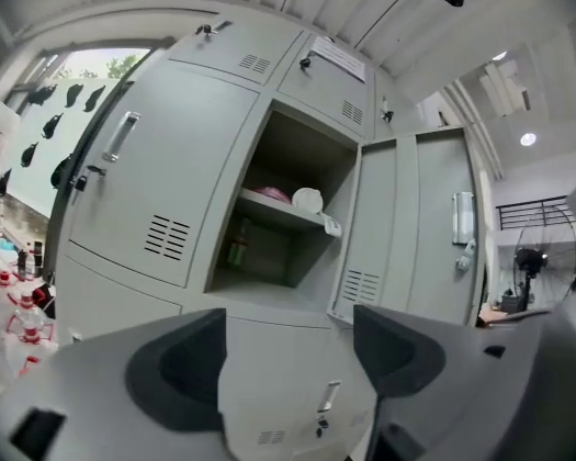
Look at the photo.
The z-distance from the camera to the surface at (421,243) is 0.24 m.
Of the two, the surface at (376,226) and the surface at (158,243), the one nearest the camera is the surface at (158,243).
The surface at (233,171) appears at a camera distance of 0.28 m.
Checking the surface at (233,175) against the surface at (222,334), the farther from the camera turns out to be the surface at (233,175).
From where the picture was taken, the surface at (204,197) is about 0.26 m away.
